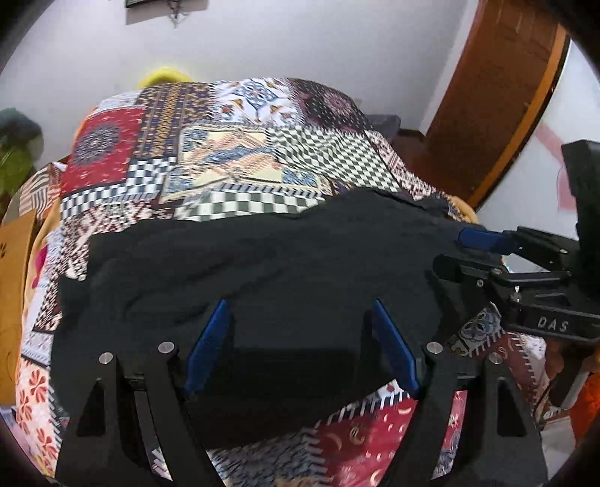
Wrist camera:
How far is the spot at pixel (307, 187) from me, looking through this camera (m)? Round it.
About 0.30 m
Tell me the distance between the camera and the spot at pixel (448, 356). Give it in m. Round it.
About 0.06 m
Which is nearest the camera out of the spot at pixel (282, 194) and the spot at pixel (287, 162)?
The spot at pixel (282, 194)
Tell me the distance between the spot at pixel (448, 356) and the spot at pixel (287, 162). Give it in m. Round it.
About 0.31 m
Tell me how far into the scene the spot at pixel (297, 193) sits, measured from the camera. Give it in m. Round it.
About 0.29 m
